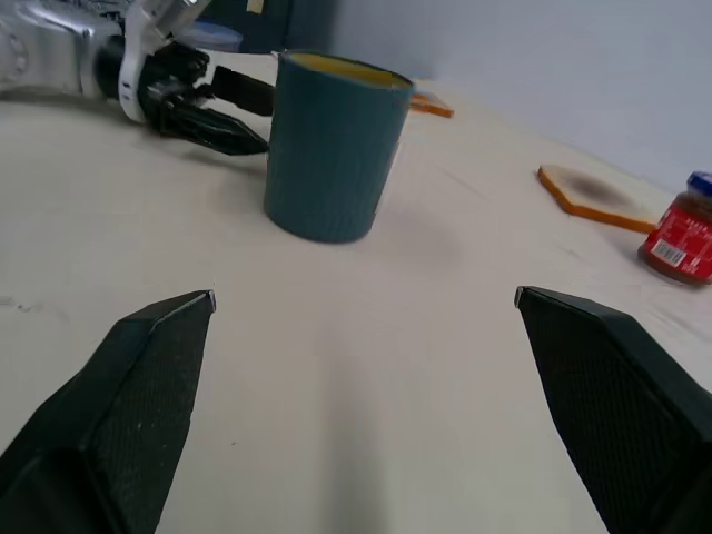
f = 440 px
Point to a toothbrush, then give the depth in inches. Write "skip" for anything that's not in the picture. skip
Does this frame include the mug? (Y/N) Y.
